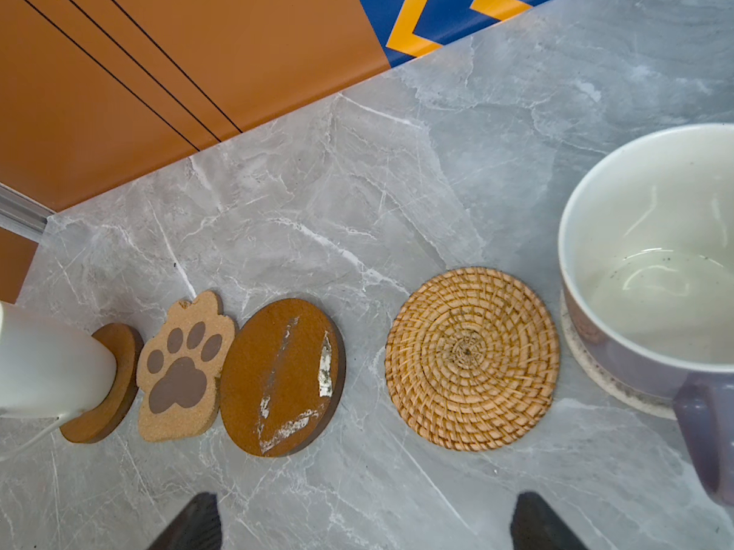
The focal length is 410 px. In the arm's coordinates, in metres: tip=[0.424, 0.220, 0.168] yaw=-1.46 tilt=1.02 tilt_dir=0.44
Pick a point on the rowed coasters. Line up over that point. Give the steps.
Rowed coasters: pixel (471, 359)
Going straight down, the gripper lands at: (502, 506)
Gap right in the picture ≈ -0.007 m
Gap up in the picture ≈ 0.074 m
Picture right, in the arm's axes = (cos(yaw), sin(yaw)) = (cos(-1.46), sin(-1.46)) = (0.111, -0.994)
Picture up, in the arm's axes = (-sin(yaw), cos(yaw)) = (0.994, 0.111)
Move = gap right × picture right + gap up × picture up = -0.007 × (0.111, -0.994) + 0.074 × (0.994, 0.111) = (0.073, 0.015) m
Goal = tip + move = (0.424, 0.220) + (0.073, 0.015) = (0.497, 0.235) m
Distance to move = √(0.073² + 0.015²) = 0.075 m
Lined up already (within 0.02 m)? 0.075 ≥ 0.02, so no
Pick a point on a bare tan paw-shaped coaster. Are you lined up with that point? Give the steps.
Bare tan paw-shaped coaster: pixel (181, 361)
Going straight down, the gripper lands at: (502, 506)
Gap right in the picture ≈ -0.261 m
Gap up in the picture ≈ 0.106 m
Picture right, in the arm's axes = (cos(yaw), sin(yaw)) = (cos(-1.46), sin(-1.46)) = (0.111, -0.994)
Picture up, in the arm's axes = (-sin(yaw), cos(yaw)) = (0.994, 0.111)
Move = gap right × picture right + gap up × picture up = -0.261 × (0.111, -0.994) + 0.106 × (0.994, 0.111) = (0.076, 0.271) m
Goal = tip + move = (0.424, 0.220) + (0.076, 0.271) = (0.500, 0.491) m
Distance to move = √(0.076² + 0.271²) = 0.281 m
Lined up (within 0.02 m)? 0.281 ≥ 0.02, so no
